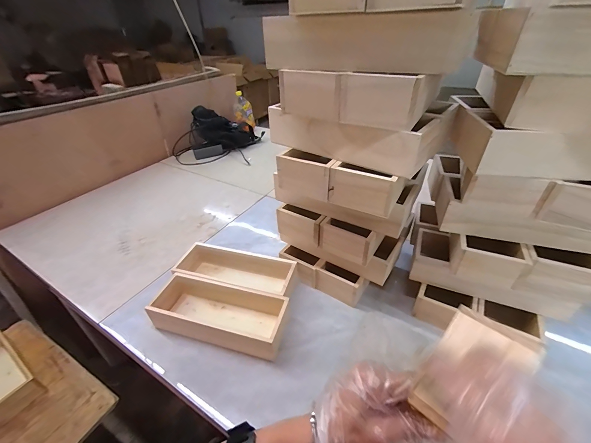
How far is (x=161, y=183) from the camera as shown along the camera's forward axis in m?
1.10

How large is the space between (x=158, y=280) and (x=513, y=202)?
0.74m

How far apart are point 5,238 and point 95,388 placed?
0.52 metres

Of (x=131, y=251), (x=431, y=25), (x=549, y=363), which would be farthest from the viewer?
(x=131, y=251)

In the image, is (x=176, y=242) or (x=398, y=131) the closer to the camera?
(x=398, y=131)

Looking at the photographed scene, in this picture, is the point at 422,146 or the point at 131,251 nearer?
the point at 422,146

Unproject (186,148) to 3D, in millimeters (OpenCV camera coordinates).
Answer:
(-525, -353, 1318)

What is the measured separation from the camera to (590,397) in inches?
17.58

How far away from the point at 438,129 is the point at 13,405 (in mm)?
1110

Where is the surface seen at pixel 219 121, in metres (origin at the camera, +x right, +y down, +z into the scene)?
(-0.371, -0.488, 1.330)

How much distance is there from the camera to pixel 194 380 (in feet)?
1.61

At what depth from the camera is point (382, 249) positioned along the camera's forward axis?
0.57 m

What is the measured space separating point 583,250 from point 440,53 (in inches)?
15.87

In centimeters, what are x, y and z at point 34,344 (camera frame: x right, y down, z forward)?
(-80.1, 37.9, 84.0)

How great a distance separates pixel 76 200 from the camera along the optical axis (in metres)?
1.03

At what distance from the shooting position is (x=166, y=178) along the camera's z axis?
3.690ft

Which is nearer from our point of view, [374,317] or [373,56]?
[373,56]

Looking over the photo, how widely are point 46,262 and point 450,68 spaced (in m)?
1.00

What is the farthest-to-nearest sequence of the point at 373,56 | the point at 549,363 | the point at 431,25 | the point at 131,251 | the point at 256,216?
1. the point at 256,216
2. the point at 131,251
3. the point at 549,363
4. the point at 373,56
5. the point at 431,25

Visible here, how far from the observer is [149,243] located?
0.80m

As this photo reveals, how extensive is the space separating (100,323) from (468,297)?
0.77m

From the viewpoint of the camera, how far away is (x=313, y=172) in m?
0.45

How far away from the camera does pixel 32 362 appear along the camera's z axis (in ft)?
2.63
